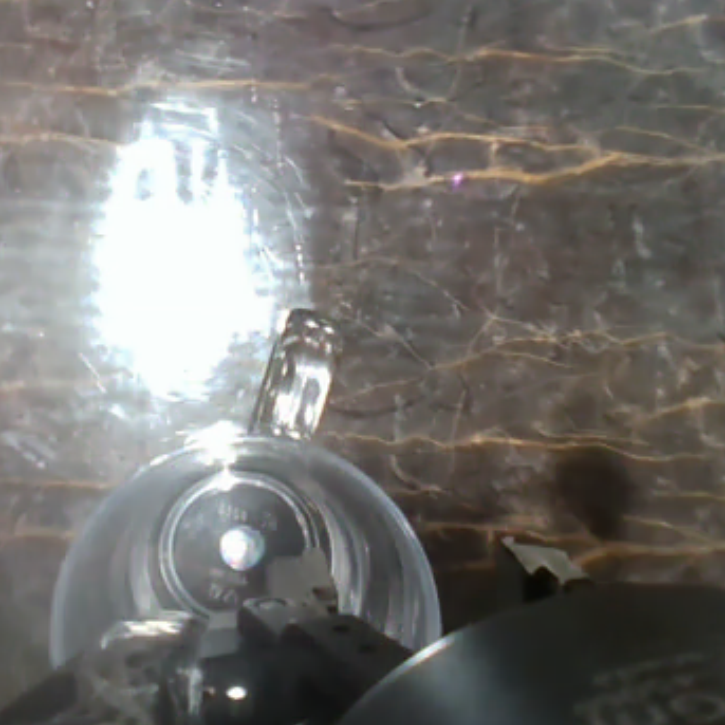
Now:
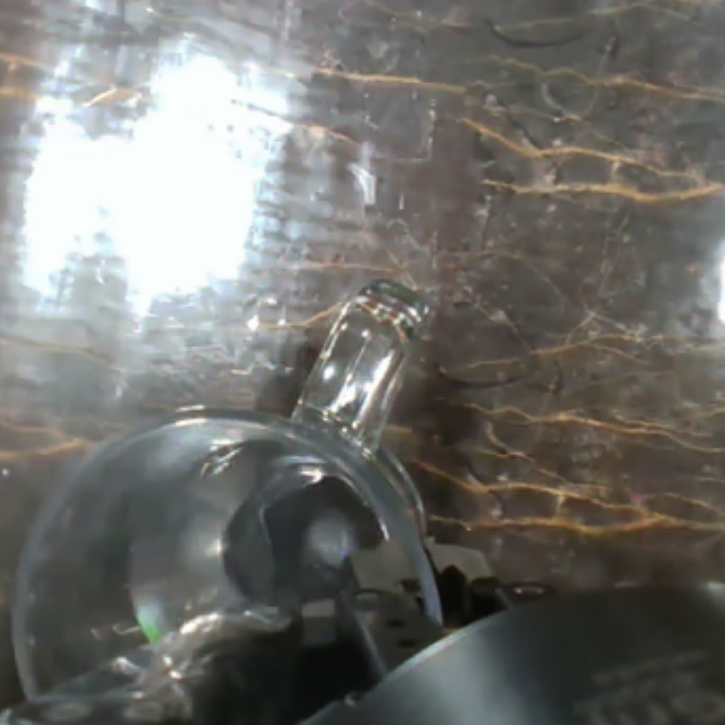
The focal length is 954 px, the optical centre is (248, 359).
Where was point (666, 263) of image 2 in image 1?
[570, 248]
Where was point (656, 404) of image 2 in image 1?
[586, 412]
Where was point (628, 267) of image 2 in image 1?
[527, 258]
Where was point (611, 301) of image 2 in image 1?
[513, 299]
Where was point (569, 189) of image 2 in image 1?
[444, 179]
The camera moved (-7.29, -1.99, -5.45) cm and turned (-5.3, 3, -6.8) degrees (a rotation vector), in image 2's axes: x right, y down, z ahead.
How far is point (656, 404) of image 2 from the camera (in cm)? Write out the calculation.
Same point in image 1: (586, 412)
Lens distortion: small
Corrected for the turn = (586, 412) rotated by (5.3, -3, 6.8) degrees = (527, 360)
Parallax in x = 527 - 656 = -129 px
Pixels from centre = 527 - 248 = 279 px
Depth = (focal length * move right - pixels from centre * move ahead) / parallax = (954 * (-7.29) - 279 * (-5.45)) / (-129) = (-6954.66 - (-1520.55)) / (-129) = -5434.11 / (-129) = 42.1 cm
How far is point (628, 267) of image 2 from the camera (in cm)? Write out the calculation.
Same point in image 1: (527, 258)
Lens distortion: small
Corrected for the turn = (527, 258) rotated by (5.3, -3, 6.8) degrees = (492, 201)
Parallax in x = 492 - 628 = -136 px
Pixels from centre = 492 - 248 = 244 px
Depth = (focal length * move right - pixels from centre * move ahead) / parallax = (954 * (-7.29) - 244 * (-5.45)) / (-136) = (-6954.66 - (-1329.8)) / (-136) = -5624.86 / (-136) = 41.4 cm
